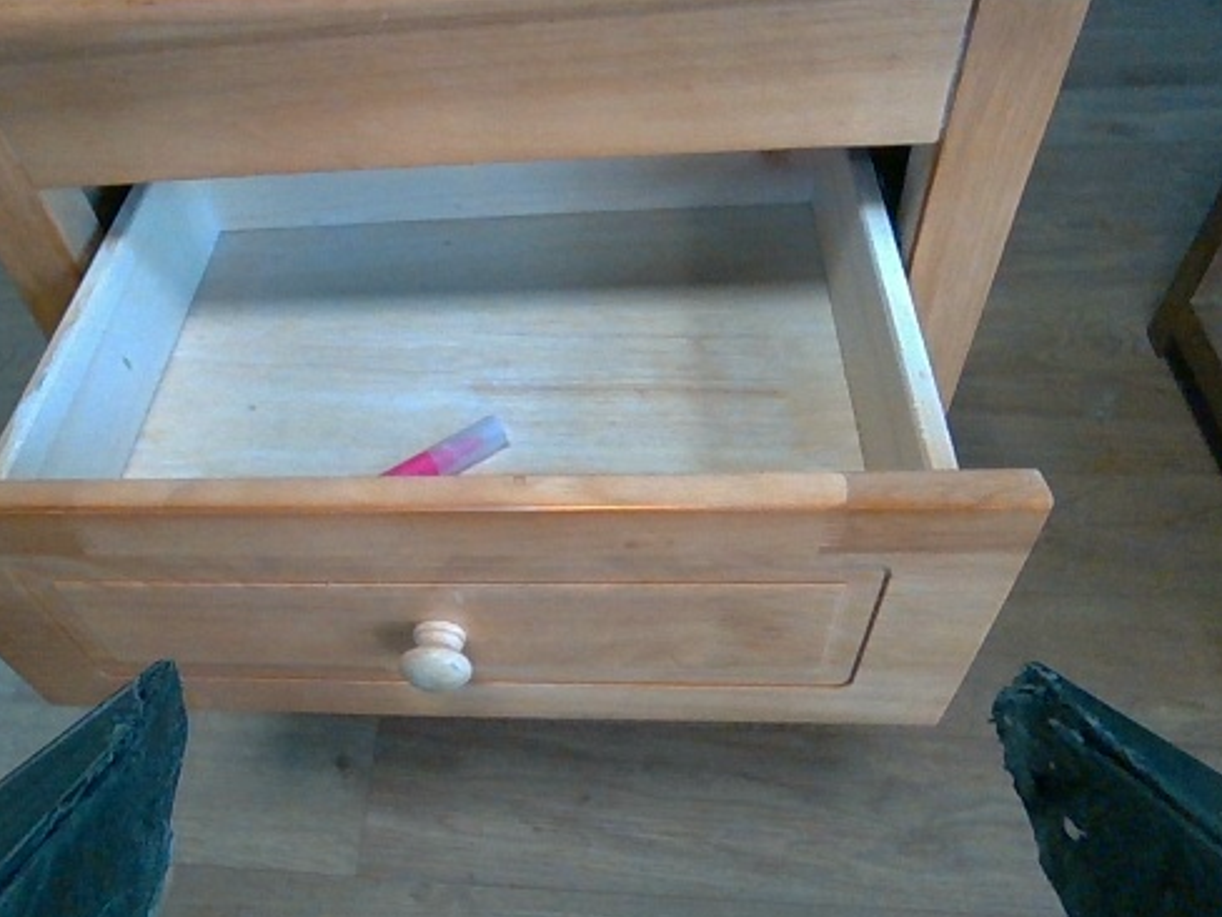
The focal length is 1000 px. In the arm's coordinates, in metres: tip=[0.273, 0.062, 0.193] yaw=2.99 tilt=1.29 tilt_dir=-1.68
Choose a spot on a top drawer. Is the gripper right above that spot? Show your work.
Top drawer: at (642, 625)
Where the gripper would land: below the picture
Offset right in the picture ≈ 0.015 m
Offset up in the picture ≈ 0.142 m
Picture right, in the arm's axes = (cos(yaw), sin(yaw)) = (cos(2.99), sin(2.99)) = (-0.989, 0.151)
Picture up, in the arm's axes = (-sin(yaw), cos(yaw)) = (-0.151, -0.989)
Move = offset right * picture right + offset up * picture up = 0.015 * (-0.989, 0.151) + 0.142 * (-0.151, -0.989) = (-0.036, -0.138) m
Goal = tip + move = (0.273, 0.062) + (-0.036, -0.138) = (0.237, -0.076) m
Length of the move = sqrt((-0.036)^2 + (-0.138)^2) = 0.143 m
Lined up (within 0.02 m)? 0.143 >= 0.02, so no
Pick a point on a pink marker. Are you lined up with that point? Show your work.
Pink marker: at (449, 454)
Where the gripper would land: below the picture
Offset right in the picture ≈ -0.062 m
Offset up in the picture ≈ 0.263 m
Picture right, in the arm's axes = (cos(yaw), sin(yaw)) = (cos(2.99), sin(2.99)) = (-0.989, 0.151)
Picture up, in the arm's axes = (-sin(yaw), cos(yaw)) = (-0.151, -0.989)
Move = offset right * picture right + offset up * picture up = -0.062 * (-0.989, 0.151) + 0.263 * (-0.151, -0.989) = (0.022, -0.269) m
Goal = tip + move = (0.273, 0.062) + (0.022, -0.269) = (0.295, -0.207) m
Length of the move = sqrt(0.022^2 + (-0.269)^2) = 0.270 m
Lined up (within 0.02 m)? 0.270 >= 0.02, so no
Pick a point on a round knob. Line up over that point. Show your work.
Round knob: at (434, 657)
Where the gripper would land: below the picture
Offset right in the picture ≈ -0.055 m
Offset up in the picture ≈ 0.131 m
Picture right, in the arm's axes = (cos(yaw), sin(yaw)) = (cos(2.99), sin(2.99)) = (-0.989, 0.151)
Picture up, in the arm's axes = (-sin(yaw), cos(yaw)) = (-0.151, -0.989)
Move = offset right * picture right + offset up * picture up = -0.055 * (-0.989, 0.151) + 0.131 * (-0.151, -0.989) = (0.035, -0.138) m
Goal = tip + move = (0.273, 0.062) + (0.035, -0.138) = (0.308, -0.076) m
Length of the move = sqrt(0.035^2 + (-0.138)^2) = 0.142 m
Lined up before moving (within 0.02 m)? 0.142 >= 0.02, so no
